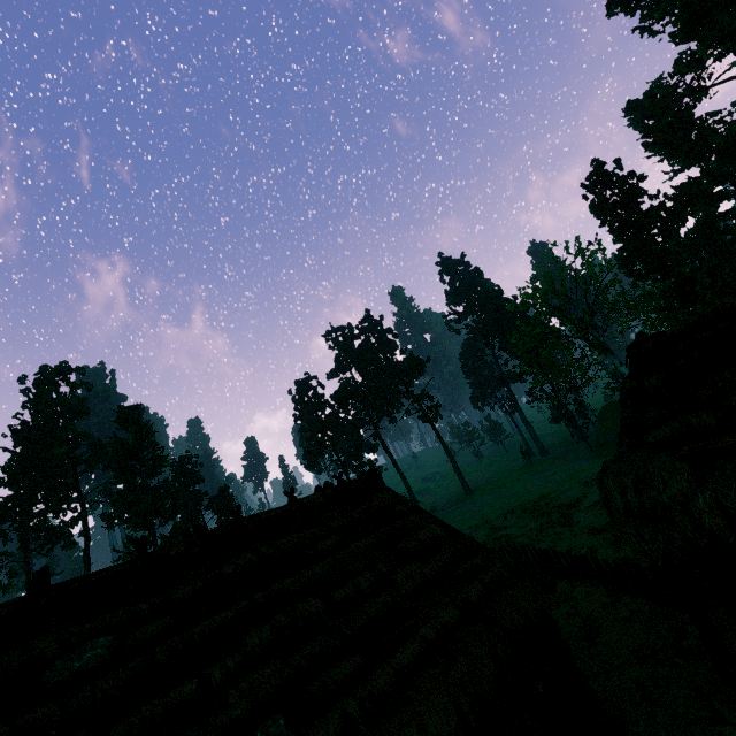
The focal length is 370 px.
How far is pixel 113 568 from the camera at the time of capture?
7.80 metres

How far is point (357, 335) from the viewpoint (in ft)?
221

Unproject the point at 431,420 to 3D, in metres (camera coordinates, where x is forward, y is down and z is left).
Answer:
(59.97, 8.53, -10.40)

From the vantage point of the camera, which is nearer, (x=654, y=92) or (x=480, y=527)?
(x=480, y=527)

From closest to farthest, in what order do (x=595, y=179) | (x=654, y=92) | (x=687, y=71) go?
1. (x=595, y=179)
2. (x=687, y=71)
3. (x=654, y=92)

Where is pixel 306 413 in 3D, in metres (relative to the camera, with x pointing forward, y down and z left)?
(61.06, 7.54, 10.21)

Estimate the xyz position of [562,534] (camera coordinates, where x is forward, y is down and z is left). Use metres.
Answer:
(21.06, 9.51, -11.16)

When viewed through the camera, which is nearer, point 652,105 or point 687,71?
point 687,71

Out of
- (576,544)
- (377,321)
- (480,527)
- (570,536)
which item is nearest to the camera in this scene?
(576,544)

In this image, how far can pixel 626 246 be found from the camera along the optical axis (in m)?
38.1

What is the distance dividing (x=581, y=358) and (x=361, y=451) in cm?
3405

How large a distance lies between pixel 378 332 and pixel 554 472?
37458 mm

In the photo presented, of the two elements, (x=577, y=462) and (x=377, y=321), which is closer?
(x=577, y=462)

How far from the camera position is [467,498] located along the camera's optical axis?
2281 inches

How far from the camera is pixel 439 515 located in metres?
55.6

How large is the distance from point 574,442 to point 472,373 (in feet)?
69.1

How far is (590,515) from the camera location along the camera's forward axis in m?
22.2

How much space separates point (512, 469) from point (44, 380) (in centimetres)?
7662

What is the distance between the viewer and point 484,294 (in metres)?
68.0

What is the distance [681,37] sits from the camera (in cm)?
4047

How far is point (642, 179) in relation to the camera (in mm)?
36469

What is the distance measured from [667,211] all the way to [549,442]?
48274mm

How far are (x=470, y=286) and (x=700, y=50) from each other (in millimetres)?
39501
